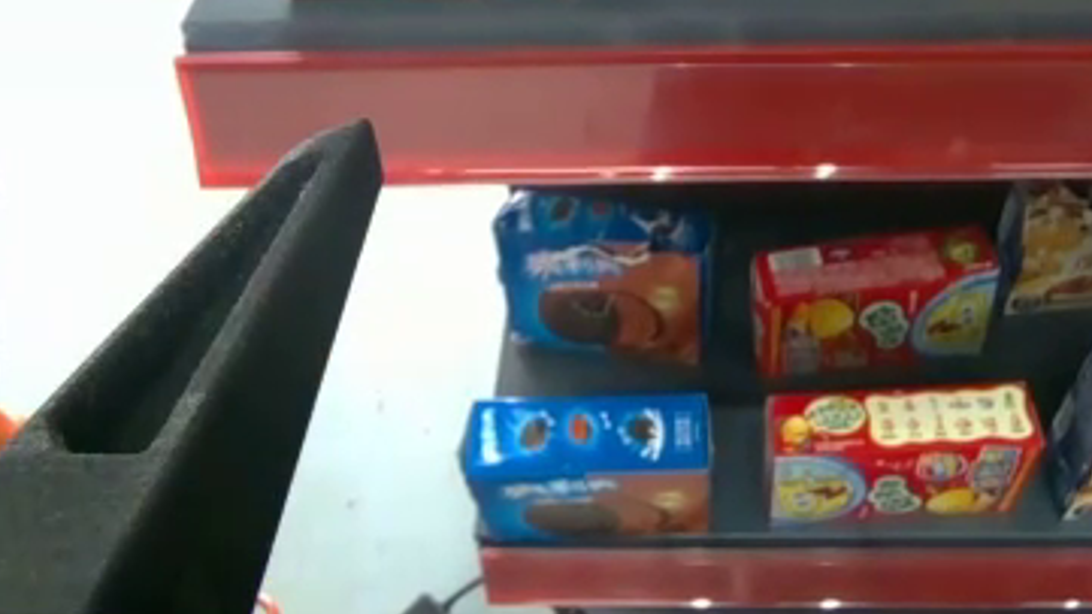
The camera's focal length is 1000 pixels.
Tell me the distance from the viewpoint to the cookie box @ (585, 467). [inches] ~20.7 inches
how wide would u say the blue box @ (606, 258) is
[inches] ~5.1 inches
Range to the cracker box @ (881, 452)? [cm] ~52.8 centimeters
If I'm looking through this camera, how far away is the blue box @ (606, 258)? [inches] ~24.0 inches
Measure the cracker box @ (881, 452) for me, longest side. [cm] ~14.6 centimeters
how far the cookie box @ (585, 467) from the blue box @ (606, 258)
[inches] ~5.4 inches
